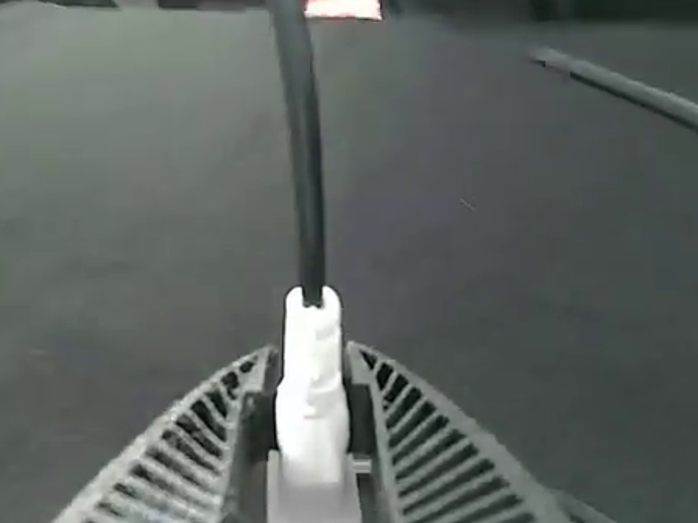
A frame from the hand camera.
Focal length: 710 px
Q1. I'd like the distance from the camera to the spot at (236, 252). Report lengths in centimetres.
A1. 30.6 centimeters

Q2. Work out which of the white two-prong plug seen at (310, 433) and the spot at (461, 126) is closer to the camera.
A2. the white two-prong plug seen at (310, 433)

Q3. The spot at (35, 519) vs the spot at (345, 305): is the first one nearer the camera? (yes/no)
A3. yes

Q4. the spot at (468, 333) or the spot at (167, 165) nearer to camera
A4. the spot at (468, 333)

